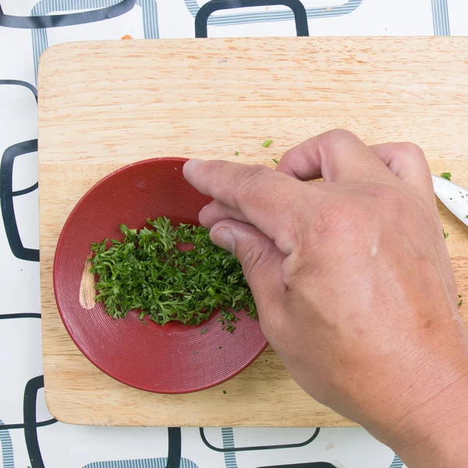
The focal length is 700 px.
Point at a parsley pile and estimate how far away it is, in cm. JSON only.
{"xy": [169, 276], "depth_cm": 42.6}
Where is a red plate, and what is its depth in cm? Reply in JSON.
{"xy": [129, 335], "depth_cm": 43.1}
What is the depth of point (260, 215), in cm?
33.8
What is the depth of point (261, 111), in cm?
44.3
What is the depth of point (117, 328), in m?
0.431
